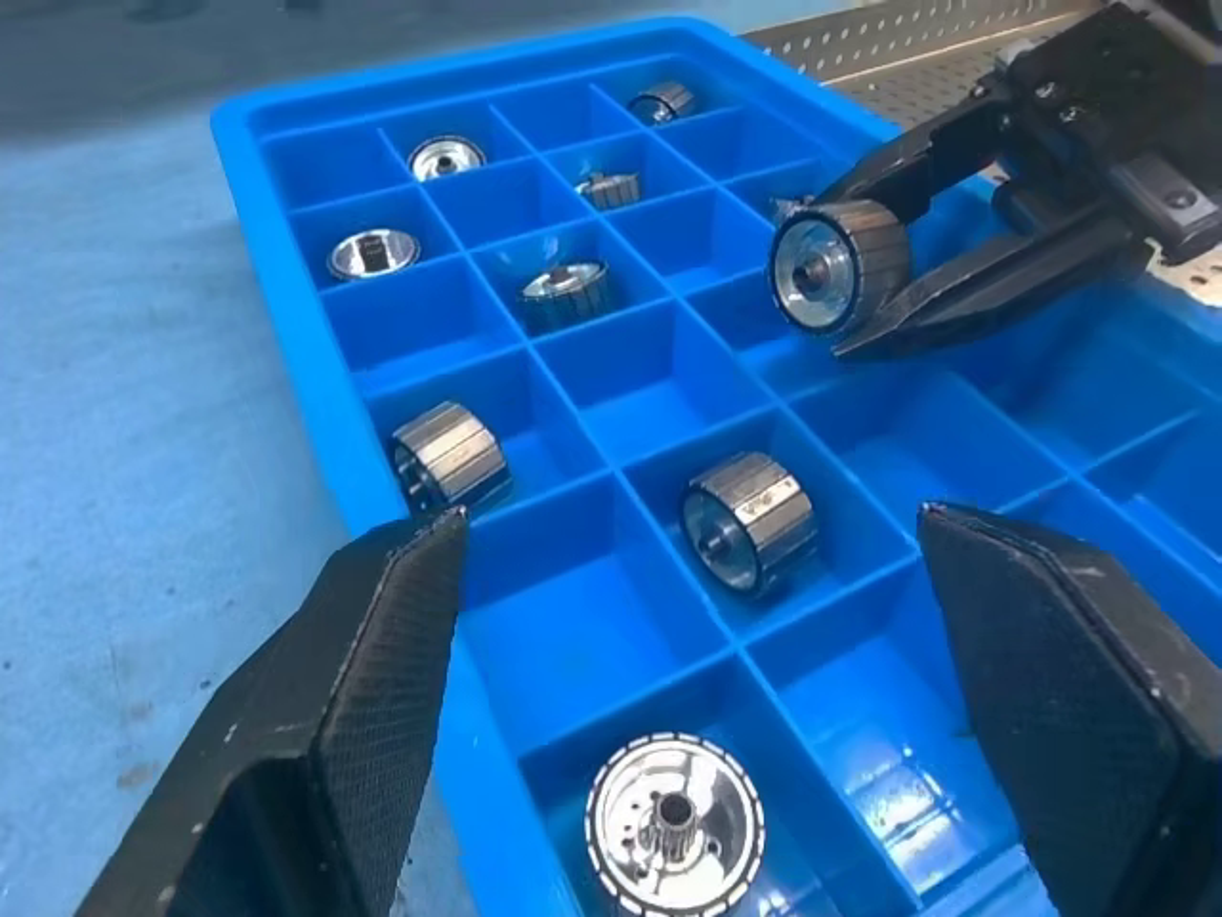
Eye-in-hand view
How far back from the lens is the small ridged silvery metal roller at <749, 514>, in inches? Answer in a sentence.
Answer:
From where the picture was taken, the small ridged silvery metal roller at <749, 514> is about 7.8 inches away.
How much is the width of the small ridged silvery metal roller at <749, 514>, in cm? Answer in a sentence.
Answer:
The estimated width of the small ridged silvery metal roller at <749, 514> is 3.4 centimetres.
